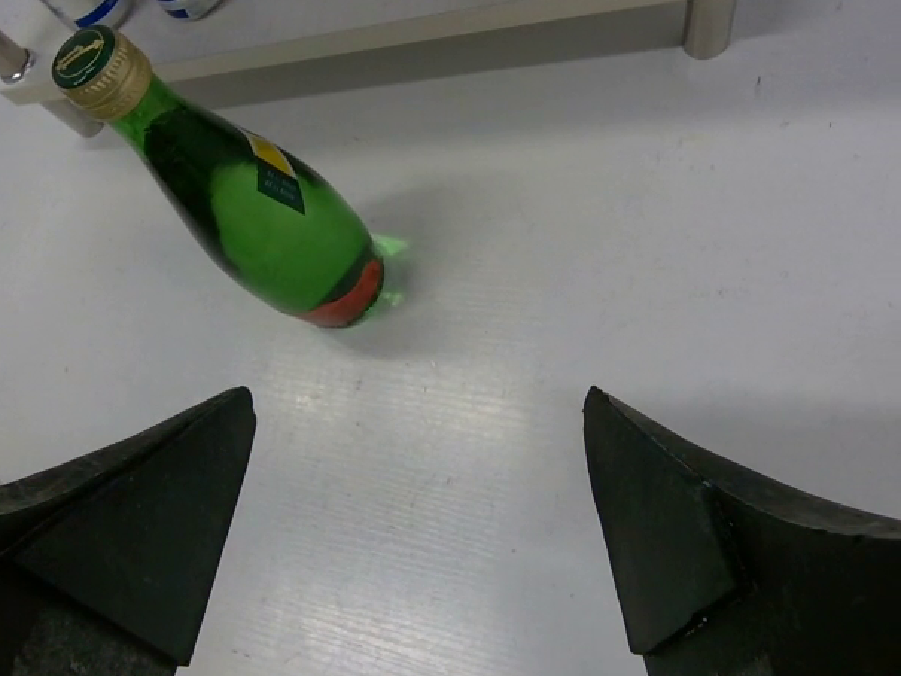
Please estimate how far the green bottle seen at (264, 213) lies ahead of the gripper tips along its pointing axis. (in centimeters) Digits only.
11.2
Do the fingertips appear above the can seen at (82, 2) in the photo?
no
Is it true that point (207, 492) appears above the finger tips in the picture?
no
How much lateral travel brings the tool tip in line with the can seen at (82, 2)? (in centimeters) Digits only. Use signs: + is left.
22.5
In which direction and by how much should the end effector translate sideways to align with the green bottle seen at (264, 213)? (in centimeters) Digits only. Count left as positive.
6.7
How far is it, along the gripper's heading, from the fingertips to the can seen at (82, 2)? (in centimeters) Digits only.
31.9
